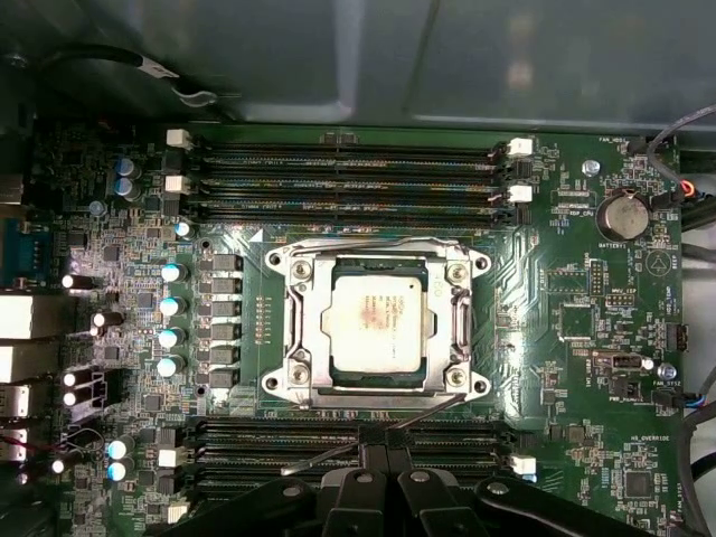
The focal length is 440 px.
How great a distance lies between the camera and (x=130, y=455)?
0.645 ft

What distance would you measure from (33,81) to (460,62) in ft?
0.513

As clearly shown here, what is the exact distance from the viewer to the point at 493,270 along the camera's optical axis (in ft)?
0.671

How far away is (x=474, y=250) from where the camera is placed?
0.671ft

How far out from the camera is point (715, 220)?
0.221 m

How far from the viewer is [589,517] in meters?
0.092

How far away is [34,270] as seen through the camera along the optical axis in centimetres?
19.4

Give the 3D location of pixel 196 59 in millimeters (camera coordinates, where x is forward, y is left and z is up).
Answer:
(160, 59, 78)

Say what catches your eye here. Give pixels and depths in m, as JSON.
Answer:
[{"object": "small flat square cpu", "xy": [374, 317], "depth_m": 0.194}, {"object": "thin silver metal cpu cover", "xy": [300, 319], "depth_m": 0.196}]

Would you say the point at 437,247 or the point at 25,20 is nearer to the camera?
the point at 25,20

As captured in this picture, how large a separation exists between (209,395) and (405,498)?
124 millimetres

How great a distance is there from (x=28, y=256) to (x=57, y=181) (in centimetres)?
3.7

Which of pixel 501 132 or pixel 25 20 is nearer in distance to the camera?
pixel 25 20

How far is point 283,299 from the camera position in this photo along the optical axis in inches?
7.91

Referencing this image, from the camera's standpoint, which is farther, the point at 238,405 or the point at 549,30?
the point at 238,405

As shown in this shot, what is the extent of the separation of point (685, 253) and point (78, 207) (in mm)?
294

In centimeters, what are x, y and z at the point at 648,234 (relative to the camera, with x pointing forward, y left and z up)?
(20.7, -13.7, 1.9)

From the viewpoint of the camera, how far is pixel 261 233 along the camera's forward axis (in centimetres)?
20.3
